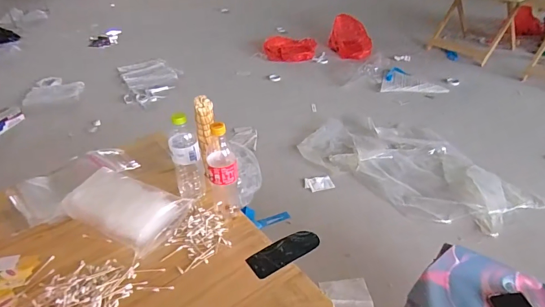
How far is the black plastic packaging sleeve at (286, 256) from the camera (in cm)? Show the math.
Endpoints: (252, 271), (316, 234)
Real size ~ 15.7 cm
Apparent size = sqrt((316 - 252)**2 + (271 - 234)**2) = 74 px
Focal length ~ 360 px
Distance from the camera = focal length * real size / apparent size = 360 * 15.7 / 74 = 76.4 cm
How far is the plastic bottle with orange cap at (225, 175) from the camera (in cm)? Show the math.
Endpoints: (216, 122), (229, 218)
Real size ~ 21.0 cm
Apparent size = sqrt((229 - 216)**2 + (218 - 122)**2) = 97 px
Distance from the camera = focal length * real size / apparent size = 360 * 21.0 / 97 = 77.9 cm
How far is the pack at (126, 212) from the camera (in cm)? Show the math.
Endpoints: (76, 187), (168, 238)
Real size ~ 24.5 cm
Apparent size = sqrt((168 - 76)**2 + (238 - 187)**2) = 105 px
Distance from the camera = focal length * real size / apparent size = 360 * 24.5 / 105 = 84.0 cm
